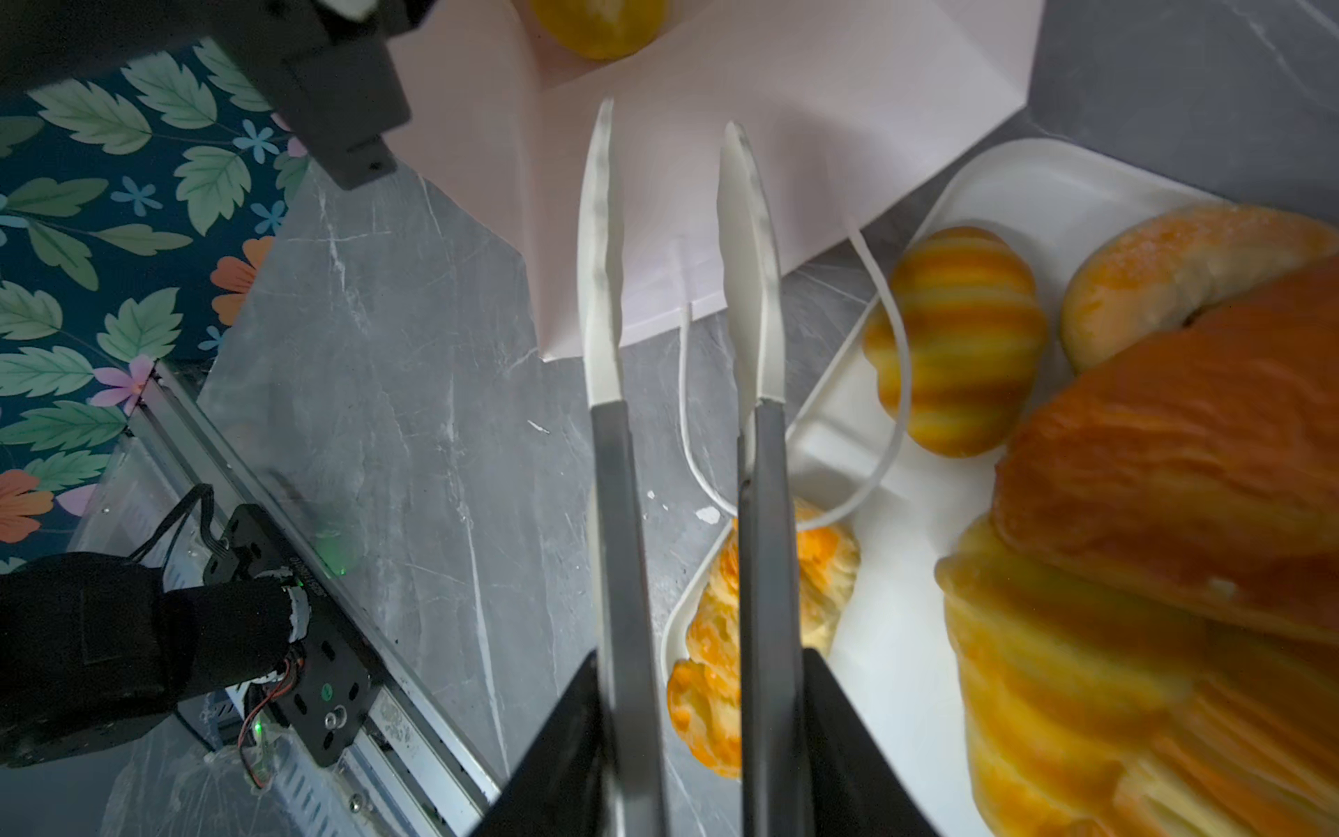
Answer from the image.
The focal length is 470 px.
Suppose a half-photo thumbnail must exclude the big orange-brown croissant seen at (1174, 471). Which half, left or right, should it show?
left
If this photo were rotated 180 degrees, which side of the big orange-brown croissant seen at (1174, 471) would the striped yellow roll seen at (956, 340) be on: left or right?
right
